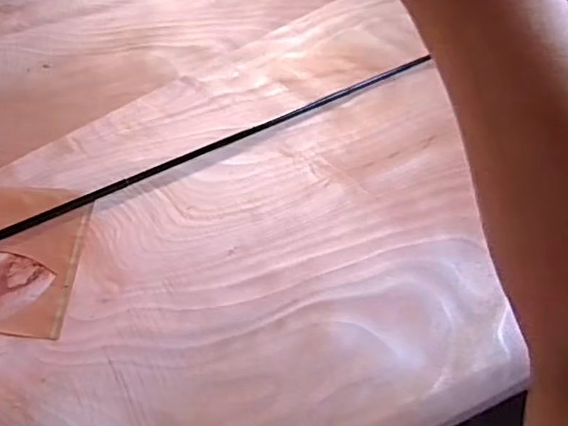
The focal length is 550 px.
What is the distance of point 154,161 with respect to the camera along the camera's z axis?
1019mm

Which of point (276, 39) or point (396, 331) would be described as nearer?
point (396, 331)

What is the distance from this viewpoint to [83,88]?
1.17 meters

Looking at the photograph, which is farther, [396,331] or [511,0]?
[396,331]

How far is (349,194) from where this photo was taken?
1.03 meters

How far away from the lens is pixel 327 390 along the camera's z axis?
809 millimetres

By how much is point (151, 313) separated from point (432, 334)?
0.42 meters

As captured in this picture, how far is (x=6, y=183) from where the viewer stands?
958 millimetres

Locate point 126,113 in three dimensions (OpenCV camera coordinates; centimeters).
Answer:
(-33.4, -20.9, 112.0)

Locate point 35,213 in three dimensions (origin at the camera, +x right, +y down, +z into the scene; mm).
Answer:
(-447, -1, 918)

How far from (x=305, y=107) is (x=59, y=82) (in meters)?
0.54

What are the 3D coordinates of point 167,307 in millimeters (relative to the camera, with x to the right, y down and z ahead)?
(-184, 150, 835)

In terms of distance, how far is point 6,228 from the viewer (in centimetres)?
88.8

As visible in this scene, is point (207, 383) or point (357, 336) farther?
point (357, 336)

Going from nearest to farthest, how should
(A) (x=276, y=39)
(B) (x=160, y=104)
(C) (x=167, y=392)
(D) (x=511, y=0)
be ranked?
(D) (x=511, y=0) → (C) (x=167, y=392) → (B) (x=160, y=104) → (A) (x=276, y=39)

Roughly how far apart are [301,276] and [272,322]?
9.6cm

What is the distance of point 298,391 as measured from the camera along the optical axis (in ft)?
2.62

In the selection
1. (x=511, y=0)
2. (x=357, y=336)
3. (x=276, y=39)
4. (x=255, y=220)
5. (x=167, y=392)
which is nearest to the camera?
(x=511, y=0)

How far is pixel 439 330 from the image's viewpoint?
0.87 metres

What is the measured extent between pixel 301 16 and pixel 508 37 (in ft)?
4.01

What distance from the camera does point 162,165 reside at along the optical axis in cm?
102.1

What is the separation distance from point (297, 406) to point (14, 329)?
0.44 metres

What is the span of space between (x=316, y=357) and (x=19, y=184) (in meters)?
0.62
